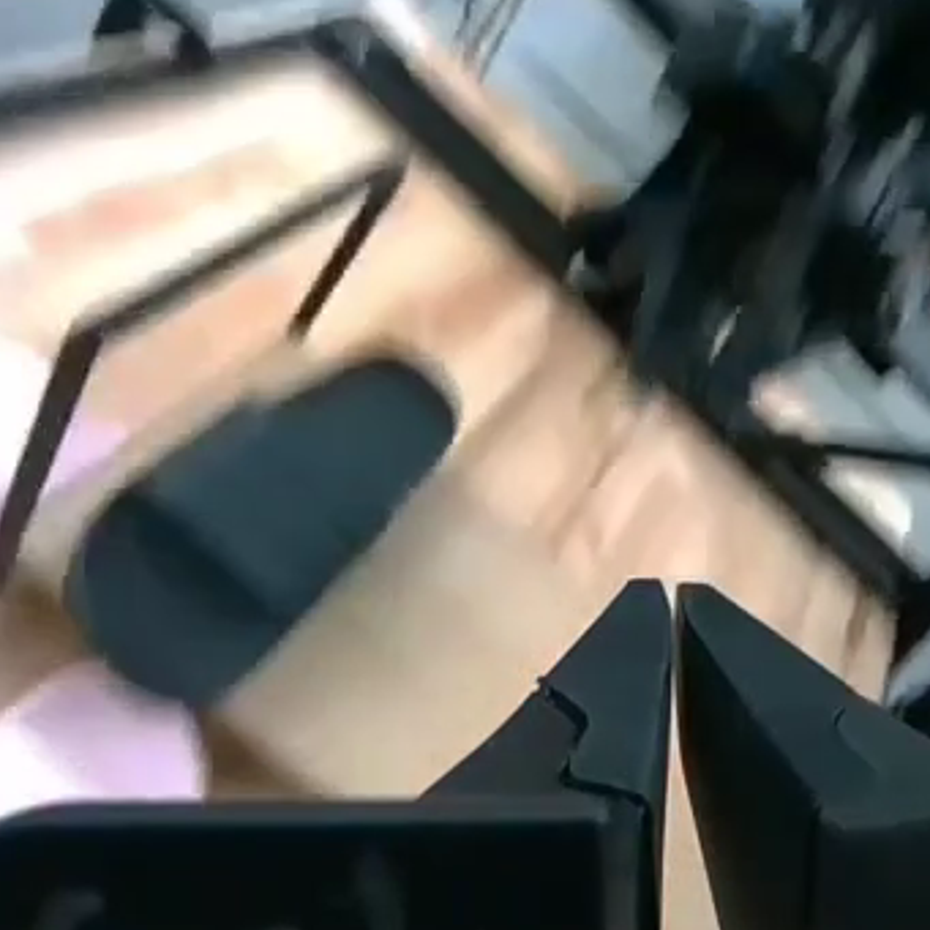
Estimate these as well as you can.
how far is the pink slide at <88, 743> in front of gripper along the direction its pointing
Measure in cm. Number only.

19.1

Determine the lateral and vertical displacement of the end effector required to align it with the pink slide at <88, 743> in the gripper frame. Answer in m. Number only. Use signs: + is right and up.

-0.210, -0.168

